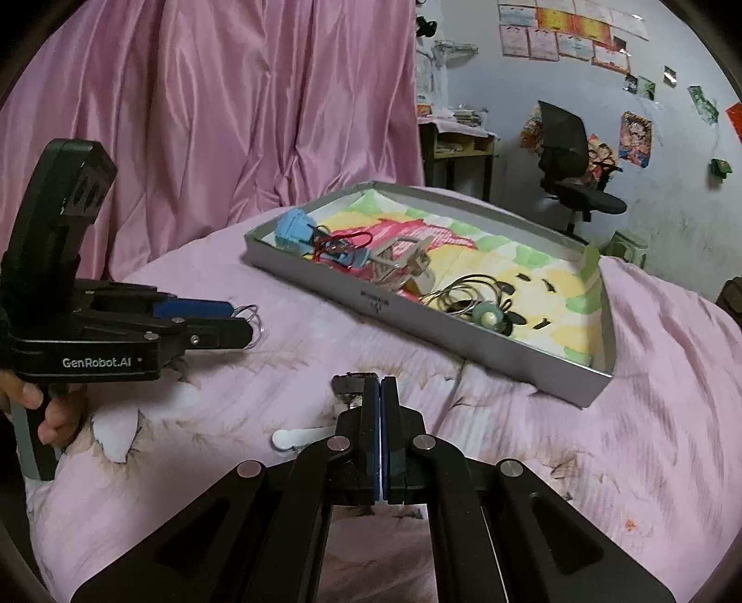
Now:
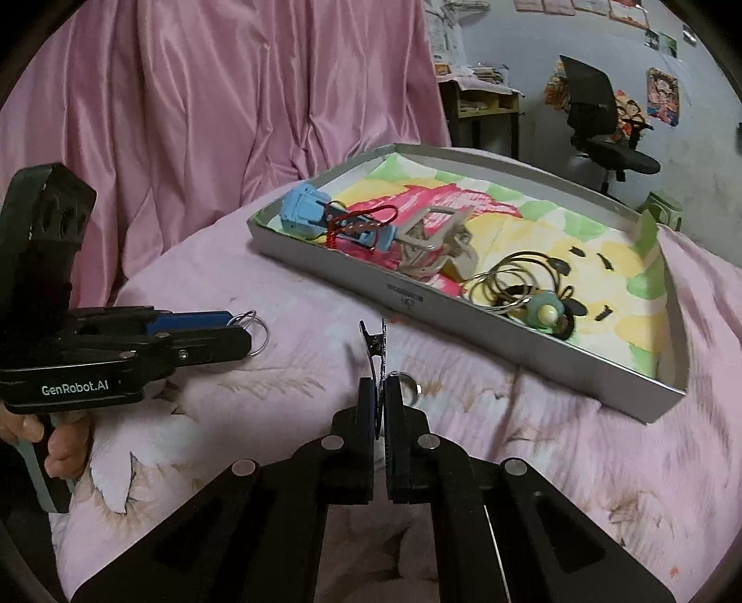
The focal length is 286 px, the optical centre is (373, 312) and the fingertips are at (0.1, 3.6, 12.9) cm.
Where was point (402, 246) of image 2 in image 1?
[373, 265]
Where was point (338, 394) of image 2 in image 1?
[319, 369]
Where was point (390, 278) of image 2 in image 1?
[364, 285]
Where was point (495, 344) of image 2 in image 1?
[445, 339]
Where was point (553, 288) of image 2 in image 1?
[495, 301]
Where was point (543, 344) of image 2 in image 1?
[484, 337]
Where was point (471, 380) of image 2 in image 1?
[426, 366]
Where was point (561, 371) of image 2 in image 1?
[500, 360]
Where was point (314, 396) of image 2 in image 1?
[300, 371]
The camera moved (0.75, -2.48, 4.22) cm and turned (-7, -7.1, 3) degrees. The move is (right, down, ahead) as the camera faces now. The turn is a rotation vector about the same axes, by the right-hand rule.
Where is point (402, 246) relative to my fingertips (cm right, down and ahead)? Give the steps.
Match in image 1: (373, 265)
Lens distortion: small
Without the rotation = (373, 265) rotated by (7, 7.1, -3) degrees = (406, 227)
Parallax in y = 227 − 246 = -19 px
Pixels from centre = 227 − 312 = -85 px
Depth = (focal length × move down − pixels from centre × move ahead) ÷ parallax = (286 × (-2.48) − (-85) × 4.22) ÷ (-19) = (-709.28 − (-358.7)) ÷ (-19) = -350.58 ÷ (-19) = 18.5 cm
Right of the camera ≈ 1.9 cm
Down from the camera ≈ -4.4 cm
Offset = (right, down, depth) − fingertips = (1.9, -4.4, 18.5) − (0.1, 3.6, 12.9) = (1.8, -8.0, 5.6) cm
Is that point where the fingertips would close? no
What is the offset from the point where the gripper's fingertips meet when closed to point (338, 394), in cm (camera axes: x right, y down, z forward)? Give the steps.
Match in image 1: (319, 369)
Lens distortion: small
Without the rotation = (319, 369) rotated by (7, 7.1, -3) degrees = (358, 334)
Parallax in y = 334 − 394 = -60 px
Pixels from centre = 334 − 312 = 22 px
Depth = (focal length × move down − pixels from centre × move ahead) ÷ parallax = (286 × (-2.48) − 22 × 4.22) ÷ (-60) = (-709.28 − 92.84) ÷ (-60) = -802.12 ÷ (-60) = 13.4 cm
Right of the camera = (x − centre x) × depth ÷ focal length = (338 − 373) × 13.4 ÷ 286 = -1.6 cm
Down from the camera = (y − centre y) × depth ÷ focal length = (394 − 312) × 13.4 ÷ 286 = 3.8 cm
Offset = (right, down, depth) − fingertips = (-1.6, 3.8, 13.4) − (0.1, 3.6, 12.9) = (-1.7, 0.2, 0.5) cm
Is that point where the fingertips would close? yes
